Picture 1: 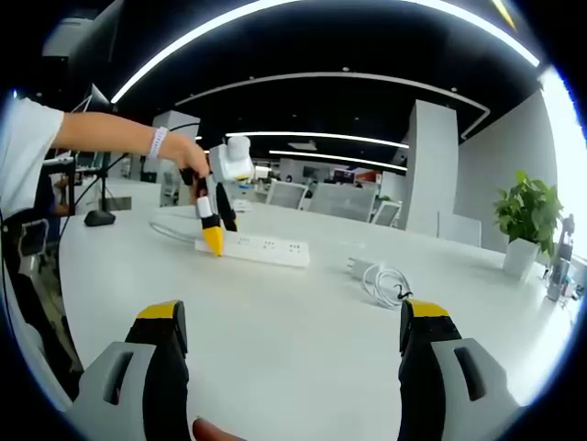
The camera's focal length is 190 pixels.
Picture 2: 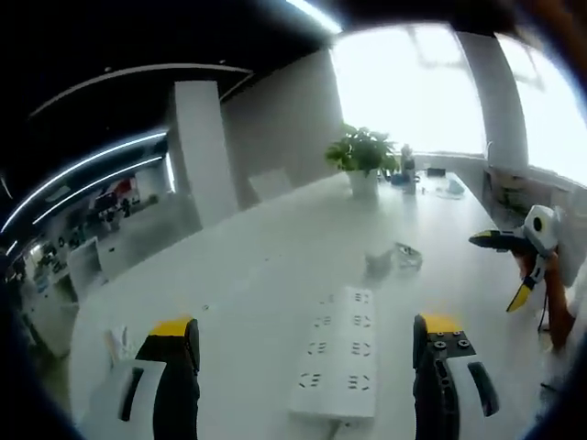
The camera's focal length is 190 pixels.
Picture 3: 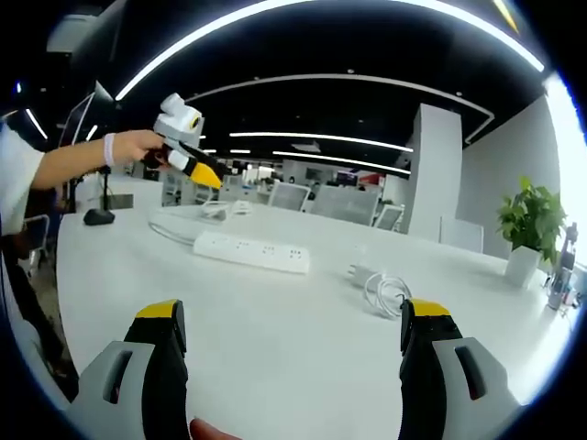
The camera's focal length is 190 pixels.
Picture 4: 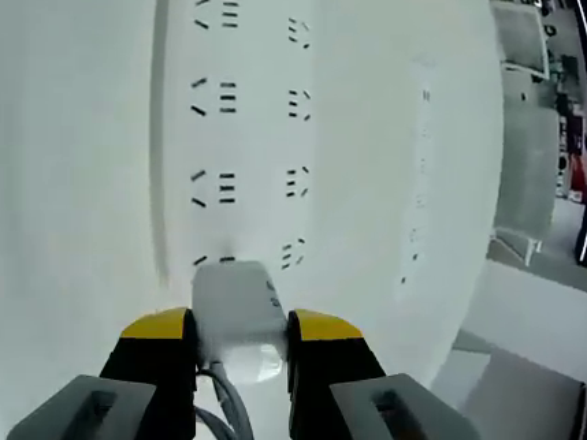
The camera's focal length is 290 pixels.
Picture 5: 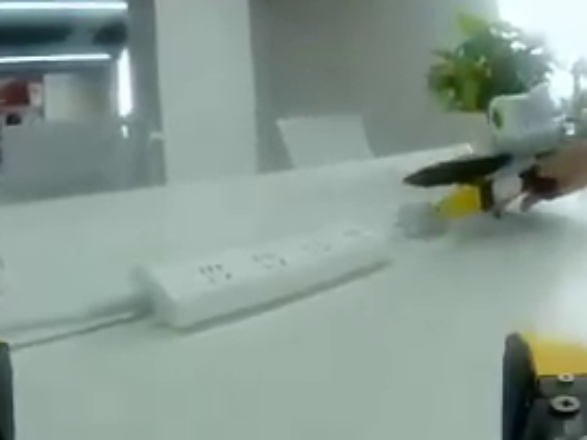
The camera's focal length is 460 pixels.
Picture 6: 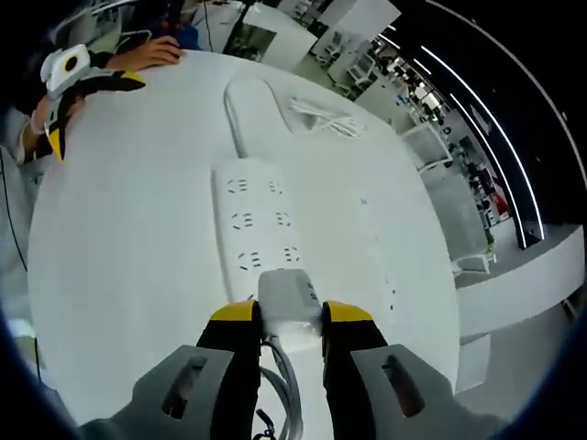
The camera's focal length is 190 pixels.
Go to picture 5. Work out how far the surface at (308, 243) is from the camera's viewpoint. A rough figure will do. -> around 0.4 m
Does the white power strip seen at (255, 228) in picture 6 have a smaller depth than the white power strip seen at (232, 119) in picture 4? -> no
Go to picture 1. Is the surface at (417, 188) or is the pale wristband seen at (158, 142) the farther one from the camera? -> the surface at (417, 188)
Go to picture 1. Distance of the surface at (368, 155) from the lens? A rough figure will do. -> around 4.5 m
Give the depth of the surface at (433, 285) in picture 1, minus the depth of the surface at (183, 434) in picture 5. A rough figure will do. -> 0.1 m
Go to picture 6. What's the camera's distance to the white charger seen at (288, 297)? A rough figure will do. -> around 0.1 m
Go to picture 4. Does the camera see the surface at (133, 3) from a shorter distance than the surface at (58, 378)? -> yes
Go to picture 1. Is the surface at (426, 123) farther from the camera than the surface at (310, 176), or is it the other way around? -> the surface at (310, 176)
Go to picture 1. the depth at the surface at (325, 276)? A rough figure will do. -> around 0.3 m
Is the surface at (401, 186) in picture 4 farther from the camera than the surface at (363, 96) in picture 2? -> no
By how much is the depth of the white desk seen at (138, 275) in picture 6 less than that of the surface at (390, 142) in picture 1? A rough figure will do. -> 3.7 m
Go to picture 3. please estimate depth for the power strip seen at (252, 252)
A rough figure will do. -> around 0.3 m
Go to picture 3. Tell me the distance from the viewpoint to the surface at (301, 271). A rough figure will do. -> around 0.3 m
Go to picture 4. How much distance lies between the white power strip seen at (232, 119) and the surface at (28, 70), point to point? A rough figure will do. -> around 0.1 m
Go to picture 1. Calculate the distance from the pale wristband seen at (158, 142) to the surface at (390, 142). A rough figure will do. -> around 4.6 m
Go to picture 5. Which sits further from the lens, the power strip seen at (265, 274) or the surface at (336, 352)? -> the power strip seen at (265, 274)
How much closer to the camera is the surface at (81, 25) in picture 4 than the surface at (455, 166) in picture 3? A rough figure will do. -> 1.8 m
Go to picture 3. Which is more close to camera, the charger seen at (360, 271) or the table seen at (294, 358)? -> the table
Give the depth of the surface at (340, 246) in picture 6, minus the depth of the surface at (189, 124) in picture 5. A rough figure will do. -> -2.5 m
